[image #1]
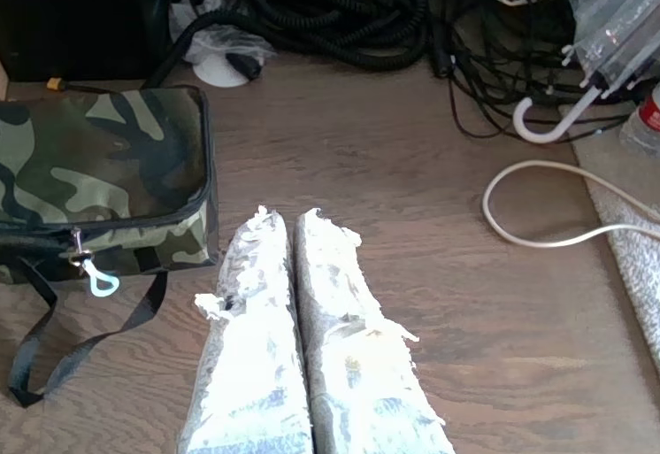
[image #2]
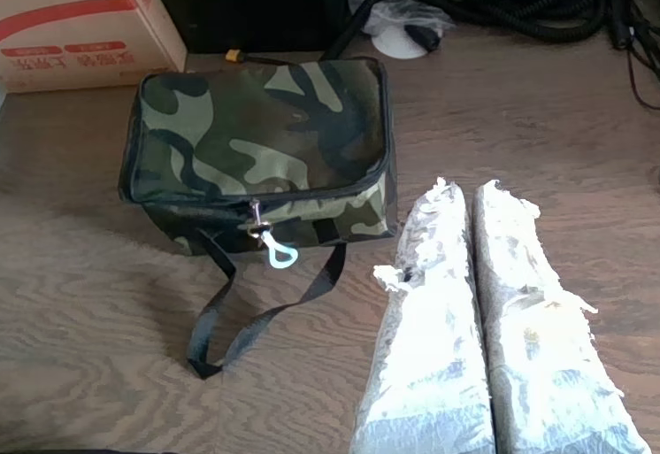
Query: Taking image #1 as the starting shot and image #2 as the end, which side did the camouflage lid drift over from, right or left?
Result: Left.
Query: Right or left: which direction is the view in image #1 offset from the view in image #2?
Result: Right.
